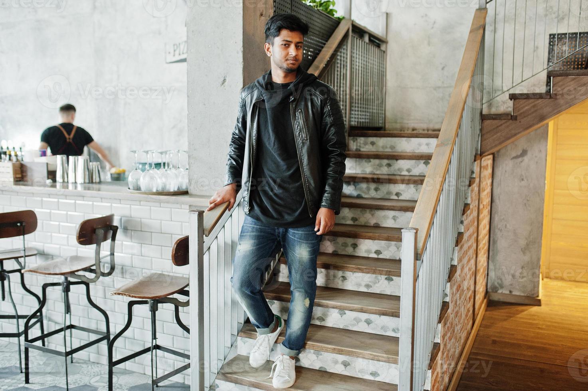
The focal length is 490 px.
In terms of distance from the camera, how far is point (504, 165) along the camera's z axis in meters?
5.36

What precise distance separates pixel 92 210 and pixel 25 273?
1073 millimetres

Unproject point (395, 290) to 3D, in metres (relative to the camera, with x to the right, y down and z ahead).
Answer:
(0.61, 0.57, 2.93)

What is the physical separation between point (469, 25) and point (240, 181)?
12.3 feet

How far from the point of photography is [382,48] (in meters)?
5.37

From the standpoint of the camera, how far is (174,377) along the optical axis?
11.9 ft

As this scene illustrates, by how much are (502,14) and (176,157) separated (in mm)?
3827

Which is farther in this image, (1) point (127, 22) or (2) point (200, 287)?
(1) point (127, 22)

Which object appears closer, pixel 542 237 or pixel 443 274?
pixel 443 274

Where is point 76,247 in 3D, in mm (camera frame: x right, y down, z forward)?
(-1741, 418, 3904)

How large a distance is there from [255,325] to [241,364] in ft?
0.84

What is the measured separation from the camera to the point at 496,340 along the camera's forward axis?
14.5 ft

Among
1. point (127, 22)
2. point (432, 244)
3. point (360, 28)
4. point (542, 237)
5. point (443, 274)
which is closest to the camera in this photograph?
point (432, 244)

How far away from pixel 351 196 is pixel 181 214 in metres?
1.27

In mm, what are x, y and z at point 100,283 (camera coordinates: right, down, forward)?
(-1538, 699, 3867)

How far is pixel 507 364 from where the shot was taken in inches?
154

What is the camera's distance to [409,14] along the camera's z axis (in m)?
5.49

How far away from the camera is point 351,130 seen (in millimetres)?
4441

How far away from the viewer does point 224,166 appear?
332 centimetres

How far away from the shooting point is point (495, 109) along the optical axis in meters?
5.28

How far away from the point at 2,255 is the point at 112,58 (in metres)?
3.86

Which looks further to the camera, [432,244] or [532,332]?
[532,332]

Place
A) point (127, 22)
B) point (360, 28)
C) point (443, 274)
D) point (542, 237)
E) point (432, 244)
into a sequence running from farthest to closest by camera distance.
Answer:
1. point (127, 22)
2. point (542, 237)
3. point (360, 28)
4. point (443, 274)
5. point (432, 244)
